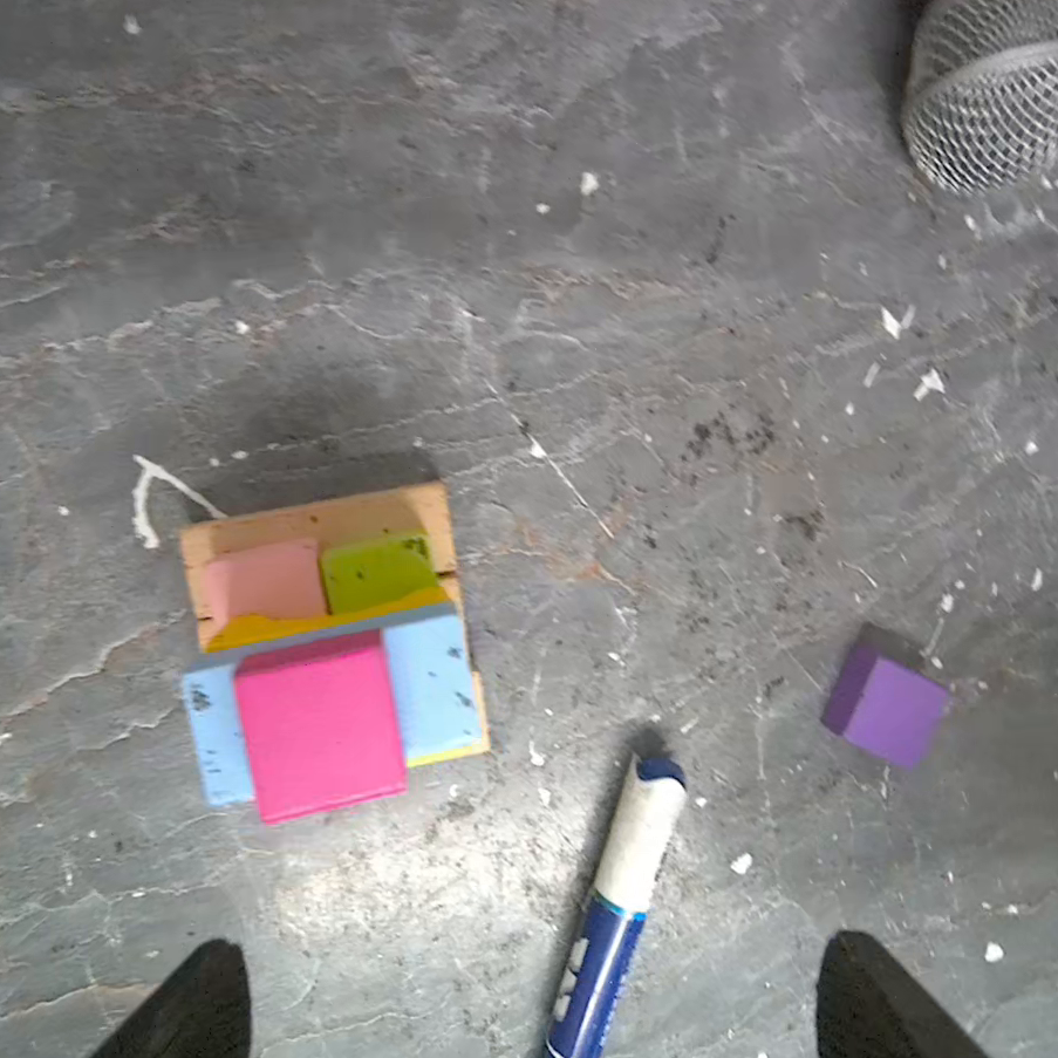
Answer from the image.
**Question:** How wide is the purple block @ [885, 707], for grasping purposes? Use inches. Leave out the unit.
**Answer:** 1.4

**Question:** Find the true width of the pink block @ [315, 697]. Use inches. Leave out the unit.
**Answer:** 1.1

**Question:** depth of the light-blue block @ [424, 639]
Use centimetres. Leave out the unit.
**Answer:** 17.4

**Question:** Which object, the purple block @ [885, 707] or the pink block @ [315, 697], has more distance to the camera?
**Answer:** purple block

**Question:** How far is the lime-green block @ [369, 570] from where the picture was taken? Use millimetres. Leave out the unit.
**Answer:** 214

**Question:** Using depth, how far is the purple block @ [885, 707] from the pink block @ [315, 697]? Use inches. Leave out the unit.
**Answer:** 7.7

